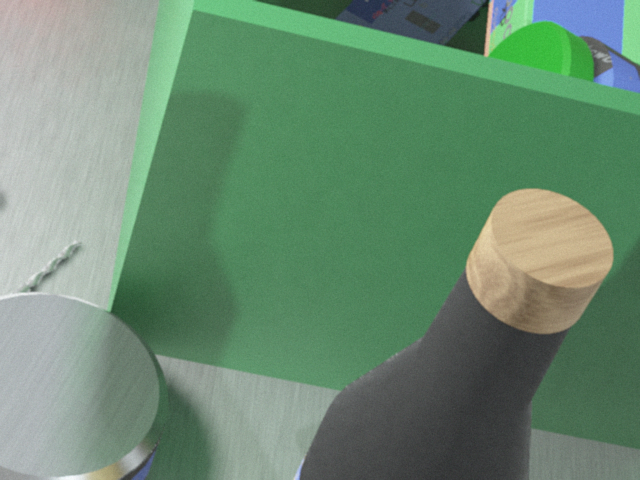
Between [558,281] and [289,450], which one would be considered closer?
[558,281]

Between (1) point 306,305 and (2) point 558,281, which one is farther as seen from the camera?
(1) point 306,305

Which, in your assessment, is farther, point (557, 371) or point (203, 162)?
point (557, 371)

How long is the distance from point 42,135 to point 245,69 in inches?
7.60

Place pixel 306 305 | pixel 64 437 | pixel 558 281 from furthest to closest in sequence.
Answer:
pixel 306 305 > pixel 64 437 > pixel 558 281

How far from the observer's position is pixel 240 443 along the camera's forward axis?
1.899 feet

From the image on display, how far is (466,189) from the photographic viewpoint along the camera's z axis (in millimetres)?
523

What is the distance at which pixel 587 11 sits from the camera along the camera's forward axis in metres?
0.603

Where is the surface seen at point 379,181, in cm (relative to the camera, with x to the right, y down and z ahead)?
(2.0, -2.0, 52.2)

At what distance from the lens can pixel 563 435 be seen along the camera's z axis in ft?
2.047

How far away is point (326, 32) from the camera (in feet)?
1.576

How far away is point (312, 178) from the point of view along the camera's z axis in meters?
0.522

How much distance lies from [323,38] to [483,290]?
0.146 m

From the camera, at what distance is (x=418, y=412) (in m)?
0.388

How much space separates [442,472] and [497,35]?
0.888 feet

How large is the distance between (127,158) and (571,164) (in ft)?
0.729

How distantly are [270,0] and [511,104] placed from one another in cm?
28.1

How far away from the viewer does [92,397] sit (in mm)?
532

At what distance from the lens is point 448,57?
48.8 centimetres

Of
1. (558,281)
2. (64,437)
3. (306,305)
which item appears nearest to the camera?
(558,281)

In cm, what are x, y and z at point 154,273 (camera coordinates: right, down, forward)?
(-6.0, 1.2, 56.1)

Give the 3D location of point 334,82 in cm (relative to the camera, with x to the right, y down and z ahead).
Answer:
(0.5, -5.0, 49.0)

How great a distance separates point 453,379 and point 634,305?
0.672ft
